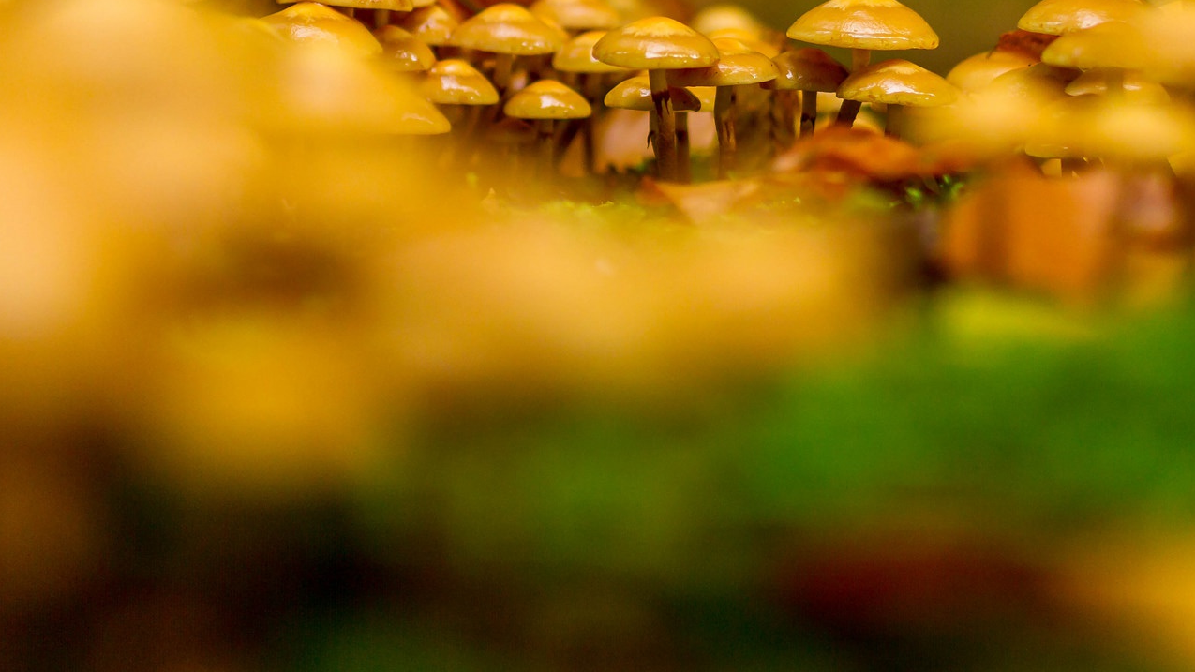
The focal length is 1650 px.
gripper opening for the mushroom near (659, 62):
1.1 in.
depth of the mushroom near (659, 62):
15.2 in.
